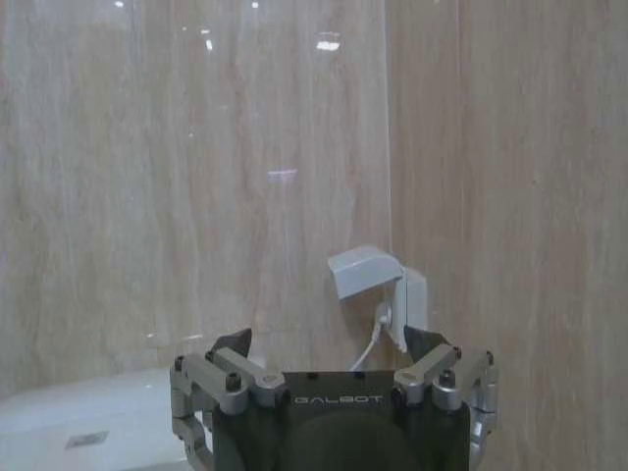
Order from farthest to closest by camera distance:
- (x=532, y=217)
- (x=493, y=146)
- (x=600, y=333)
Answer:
(x=493, y=146)
(x=532, y=217)
(x=600, y=333)

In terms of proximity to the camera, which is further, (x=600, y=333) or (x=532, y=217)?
(x=532, y=217)

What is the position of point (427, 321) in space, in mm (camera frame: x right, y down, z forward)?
(166, 87, 485)

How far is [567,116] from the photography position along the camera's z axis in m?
0.24

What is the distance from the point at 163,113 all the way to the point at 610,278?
631 mm

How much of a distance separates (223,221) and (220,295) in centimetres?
10.4

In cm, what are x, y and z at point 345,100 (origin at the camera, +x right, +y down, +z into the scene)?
(5.2, -20.8, 60.7)

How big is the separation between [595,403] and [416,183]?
324mm

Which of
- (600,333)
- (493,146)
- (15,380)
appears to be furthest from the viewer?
(15,380)

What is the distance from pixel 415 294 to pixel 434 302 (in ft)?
0.10

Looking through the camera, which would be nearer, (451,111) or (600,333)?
(600,333)

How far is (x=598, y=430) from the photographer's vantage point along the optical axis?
23.3cm

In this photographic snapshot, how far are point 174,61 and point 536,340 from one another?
0.63 metres

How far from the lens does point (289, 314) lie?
0.60 metres

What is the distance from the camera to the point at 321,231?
0.61 m

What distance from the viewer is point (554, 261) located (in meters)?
0.26

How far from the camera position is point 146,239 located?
572 millimetres

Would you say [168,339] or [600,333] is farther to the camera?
[168,339]

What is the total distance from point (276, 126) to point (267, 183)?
8.2 centimetres

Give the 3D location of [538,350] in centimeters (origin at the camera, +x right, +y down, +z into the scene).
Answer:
(19.8, 7.1, 28.4)

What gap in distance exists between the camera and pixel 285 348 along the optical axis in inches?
23.53

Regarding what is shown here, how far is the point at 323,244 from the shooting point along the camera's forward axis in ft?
1.99

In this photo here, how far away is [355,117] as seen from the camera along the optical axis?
609mm
